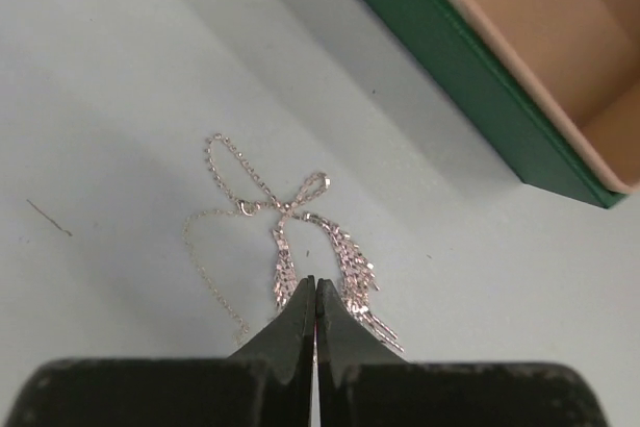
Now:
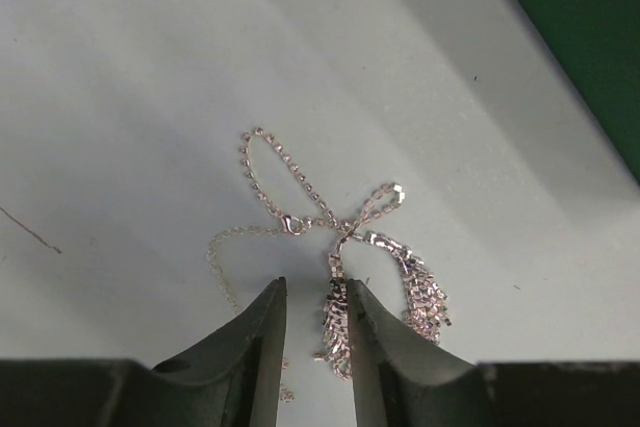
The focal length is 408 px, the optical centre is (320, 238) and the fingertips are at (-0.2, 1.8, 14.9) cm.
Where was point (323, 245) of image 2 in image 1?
[270, 223]
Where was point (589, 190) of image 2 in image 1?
[474, 174]
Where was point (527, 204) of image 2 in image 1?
[427, 187]
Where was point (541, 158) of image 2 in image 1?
[433, 150]
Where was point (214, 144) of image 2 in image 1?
[186, 147]
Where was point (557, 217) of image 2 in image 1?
[452, 196]
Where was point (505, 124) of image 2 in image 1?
[401, 125]
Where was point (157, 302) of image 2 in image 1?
[145, 274]
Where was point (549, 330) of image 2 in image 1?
[461, 294]
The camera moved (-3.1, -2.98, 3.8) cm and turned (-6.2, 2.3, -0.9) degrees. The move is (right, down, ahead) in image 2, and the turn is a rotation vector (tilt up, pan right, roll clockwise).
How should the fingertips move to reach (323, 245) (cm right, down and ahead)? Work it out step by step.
Match in image 1: (270, 223)
Lens distortion: small
Corrected for the turn = (270, 223) rotated by (6.2, -2.3, 0.9) degrees = (253, 177)
Shift in x = 253 - 323 = -70 px
Pixels from centre = 253 - 320 = -67 px
Depth = (focal length × move right - pixels from centre × move ahead) / shift = (408 × (-3.1) - (-67) × 3.8) / (-70) = (-1264.8 - (-254.6)) / (-70) = -1010.2 / (-70) = 14.4 cm
Right of the camera = (x - centre x) × depth / focal length = (323 - 320) × 14.4 / 408 = 0.1 cm
Down from the camera = (y - centre y) × depth / focal length = (245 - 238) × 14.4 / 408 = 0.2 cm
Offset = (right, down, depth) - fingertips = (0.1, 0.2, 14.4) - (-0.2, 1.8, 14.9) = (0.3, -1.6, -0.5) cm
Would the fingertips close on that exact spot? maybe
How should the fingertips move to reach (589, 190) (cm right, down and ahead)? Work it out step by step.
Match in image 1: (474, 174)
Lens distortion: small
Corrected for the turn = (474, 174) rotated by (6.2, -2.3, 0.9) degrees = (460, 131)
Shift in x = 460 - 589 = -129 px
Pixels from centre = 460 - 320 = 140 px
Depth = (focal length × move right - pixels from centre × move ahead) / shift = (408 × (-3.1) - 140 × 3.8) / (-129) = (-1264.8 - 532) / (-129) = -1796.8 / (-129) = 13.9 cm
Right of the camera ≈ 9.3 cm
Down from the camera ≈ -1.7 cm
Offset = (right, down, depth) - fingertips = (9.3, -1.7, 13.9) - (-0.2, 1.8, 14.9) = (9.5, -3.5, -1.0) cm
Would the fingertips close on that exact spot? no
